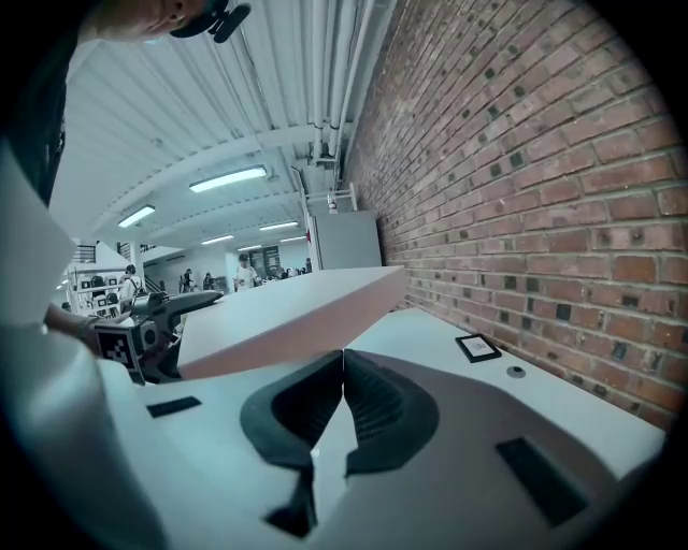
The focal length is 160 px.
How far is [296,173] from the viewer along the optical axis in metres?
2.316

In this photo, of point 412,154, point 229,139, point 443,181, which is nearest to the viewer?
point 443,181

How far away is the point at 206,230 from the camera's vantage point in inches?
146.75

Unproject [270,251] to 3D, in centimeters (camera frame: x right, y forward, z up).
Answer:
(-194.9, 407.8, 54.1)

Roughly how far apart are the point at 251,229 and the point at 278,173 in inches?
77.07

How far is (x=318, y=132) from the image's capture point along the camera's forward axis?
1.387 meters

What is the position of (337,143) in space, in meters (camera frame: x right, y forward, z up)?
(-0.079, 1.585, 1.486)

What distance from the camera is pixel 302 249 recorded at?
4.200 metres

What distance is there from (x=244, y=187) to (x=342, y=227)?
2.834m

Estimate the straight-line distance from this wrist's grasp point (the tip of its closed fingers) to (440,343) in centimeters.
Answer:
63.4

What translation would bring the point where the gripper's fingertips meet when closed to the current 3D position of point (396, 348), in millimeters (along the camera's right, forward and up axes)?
(215, 490, -252)

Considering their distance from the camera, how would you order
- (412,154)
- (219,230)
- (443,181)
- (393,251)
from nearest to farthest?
1. (443,181)
2. (412,154)
3. (393,251)
4. (219,230)

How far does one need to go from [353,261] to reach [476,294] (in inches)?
35.79

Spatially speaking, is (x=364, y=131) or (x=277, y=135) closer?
(x=364, y=131)

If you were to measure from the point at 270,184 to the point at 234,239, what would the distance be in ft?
6.550

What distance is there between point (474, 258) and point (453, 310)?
10.99 inches

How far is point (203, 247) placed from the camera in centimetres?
382.5

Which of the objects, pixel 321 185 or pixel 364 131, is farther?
pixel 321 185

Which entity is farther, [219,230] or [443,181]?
[219,230]

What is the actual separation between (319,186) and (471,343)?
3.052 meters

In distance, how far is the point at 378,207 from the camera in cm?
135.1

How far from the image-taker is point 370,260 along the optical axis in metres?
1.317

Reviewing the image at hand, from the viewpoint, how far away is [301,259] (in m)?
4.235

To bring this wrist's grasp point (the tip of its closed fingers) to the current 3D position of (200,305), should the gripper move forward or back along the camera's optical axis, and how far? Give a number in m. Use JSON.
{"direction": "forward", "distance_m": 0.079}

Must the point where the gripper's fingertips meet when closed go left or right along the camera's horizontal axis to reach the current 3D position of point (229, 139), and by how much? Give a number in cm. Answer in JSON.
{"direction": "left", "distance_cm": 145.6}

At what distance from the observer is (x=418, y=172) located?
0.733m

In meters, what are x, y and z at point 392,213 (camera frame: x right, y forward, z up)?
(0.359, 1.126, 0.434)
